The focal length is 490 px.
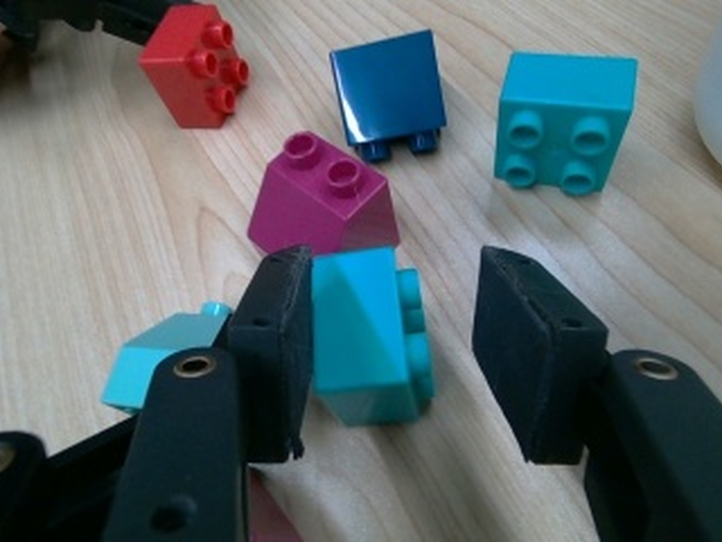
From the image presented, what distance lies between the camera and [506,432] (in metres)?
0.115

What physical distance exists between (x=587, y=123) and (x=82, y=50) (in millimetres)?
238

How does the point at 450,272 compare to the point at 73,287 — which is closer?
the point at 450,272

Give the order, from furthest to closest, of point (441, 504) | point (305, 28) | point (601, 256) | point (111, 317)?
1. point (305, 28)
2. point (111, 317)
3. point (601, 256)
4. point (441, 504)

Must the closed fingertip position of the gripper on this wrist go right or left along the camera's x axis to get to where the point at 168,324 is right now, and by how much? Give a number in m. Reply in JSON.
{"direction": "left", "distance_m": 0.056}

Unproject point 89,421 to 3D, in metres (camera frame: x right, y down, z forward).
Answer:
(-0.077, 0.043, 0.137)

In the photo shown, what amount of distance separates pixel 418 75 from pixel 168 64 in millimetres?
86

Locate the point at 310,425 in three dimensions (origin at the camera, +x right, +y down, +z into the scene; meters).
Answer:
(-0.013, 0.039, 0.125)

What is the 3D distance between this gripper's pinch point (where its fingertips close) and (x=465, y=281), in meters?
0.033

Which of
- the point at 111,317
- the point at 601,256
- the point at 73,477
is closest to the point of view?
the point at 73,477

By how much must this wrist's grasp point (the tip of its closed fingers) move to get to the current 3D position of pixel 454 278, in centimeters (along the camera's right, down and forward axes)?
(1.9, -0.4, 2.6)

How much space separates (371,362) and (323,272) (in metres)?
0.021

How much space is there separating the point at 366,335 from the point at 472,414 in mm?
44

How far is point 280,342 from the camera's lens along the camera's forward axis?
72mm

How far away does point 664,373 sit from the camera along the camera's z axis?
68 millimetres

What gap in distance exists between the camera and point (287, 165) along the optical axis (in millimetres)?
132

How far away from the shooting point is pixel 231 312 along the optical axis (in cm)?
12.6

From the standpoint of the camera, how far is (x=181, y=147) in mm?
188

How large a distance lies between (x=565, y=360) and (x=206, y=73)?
0.500 ft

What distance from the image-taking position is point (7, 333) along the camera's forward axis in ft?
0.520

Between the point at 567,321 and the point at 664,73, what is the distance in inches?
5.30

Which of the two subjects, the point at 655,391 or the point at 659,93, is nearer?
the point at 655,391

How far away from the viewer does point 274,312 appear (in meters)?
0.076

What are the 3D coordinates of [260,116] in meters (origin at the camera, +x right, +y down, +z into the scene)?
(-0.039, -0.060, 0.189)

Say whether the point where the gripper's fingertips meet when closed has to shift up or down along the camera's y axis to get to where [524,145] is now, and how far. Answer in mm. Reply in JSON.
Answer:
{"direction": "up", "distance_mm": 40}

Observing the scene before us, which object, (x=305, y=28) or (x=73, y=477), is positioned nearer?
(x=73, y=477)

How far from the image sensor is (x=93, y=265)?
167 millimetres
